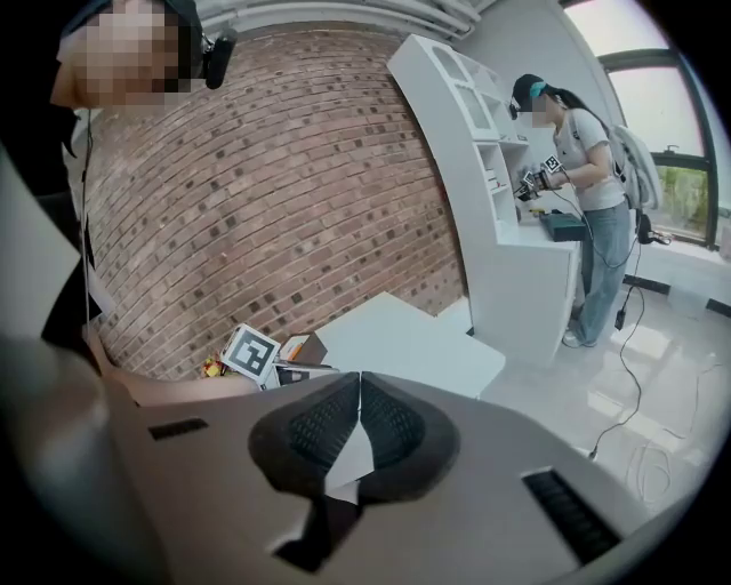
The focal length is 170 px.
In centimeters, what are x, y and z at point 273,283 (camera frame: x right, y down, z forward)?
(-38.5, -1.9, 69.1)

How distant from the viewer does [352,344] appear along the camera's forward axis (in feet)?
1.908

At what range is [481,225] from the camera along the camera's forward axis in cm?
76.9

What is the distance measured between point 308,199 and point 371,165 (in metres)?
0.354

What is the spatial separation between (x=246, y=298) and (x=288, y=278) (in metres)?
0.207

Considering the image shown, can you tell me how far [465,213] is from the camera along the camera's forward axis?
81.4 cm

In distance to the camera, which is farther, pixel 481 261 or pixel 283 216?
pixel 481 261

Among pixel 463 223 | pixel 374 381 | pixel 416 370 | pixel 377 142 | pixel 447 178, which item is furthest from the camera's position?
pixel 463 223

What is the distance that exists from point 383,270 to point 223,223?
0.754 meters

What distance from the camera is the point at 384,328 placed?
23.16 inches

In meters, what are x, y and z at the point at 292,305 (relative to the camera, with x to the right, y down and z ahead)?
(-0.316, 0.077, 0.740)

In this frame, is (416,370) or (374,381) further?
(416,370)

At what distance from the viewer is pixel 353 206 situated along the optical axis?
0.746 meters

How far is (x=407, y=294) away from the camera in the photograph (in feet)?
3.146

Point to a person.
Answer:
[584,171]

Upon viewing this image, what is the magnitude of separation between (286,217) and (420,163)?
0.780 meters

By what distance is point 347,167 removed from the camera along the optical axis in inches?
27.38

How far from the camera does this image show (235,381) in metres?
0.197
